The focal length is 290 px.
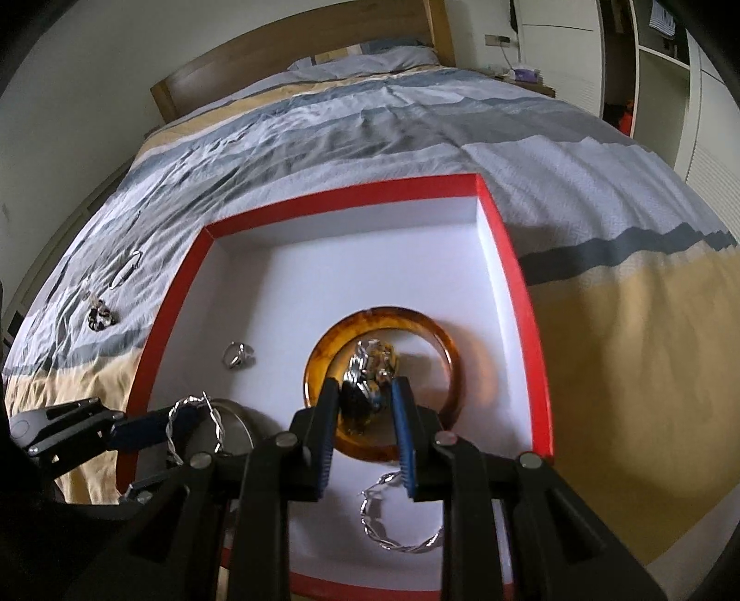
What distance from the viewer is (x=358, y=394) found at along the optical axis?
0.116 metres

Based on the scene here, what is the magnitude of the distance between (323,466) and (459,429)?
2.58 inches

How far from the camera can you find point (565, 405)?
10.0 cm

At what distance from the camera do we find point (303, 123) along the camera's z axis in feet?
1.578

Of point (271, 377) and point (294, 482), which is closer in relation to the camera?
point (294, 482)

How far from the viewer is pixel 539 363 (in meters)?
0.086

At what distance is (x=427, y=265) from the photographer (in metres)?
0.166

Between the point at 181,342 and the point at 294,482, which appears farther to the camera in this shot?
the point at 181,342

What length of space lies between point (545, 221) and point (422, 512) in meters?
0.194

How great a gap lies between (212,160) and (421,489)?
0.659m

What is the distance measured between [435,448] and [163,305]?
0.179 metres

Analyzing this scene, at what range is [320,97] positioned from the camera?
73.1 cm

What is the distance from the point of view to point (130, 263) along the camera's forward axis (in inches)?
11.42

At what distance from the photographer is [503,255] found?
12.4 cm

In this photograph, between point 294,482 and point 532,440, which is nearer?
point 294,482

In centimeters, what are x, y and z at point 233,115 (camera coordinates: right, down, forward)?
(-59.0, -87.3, 94.4)

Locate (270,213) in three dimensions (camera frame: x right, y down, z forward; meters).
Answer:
(-0.068, -0.070, 0.186)

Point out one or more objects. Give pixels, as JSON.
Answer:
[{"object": "amber bangle", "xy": [381, 383]}, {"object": "ring", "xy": [238, 354]}]
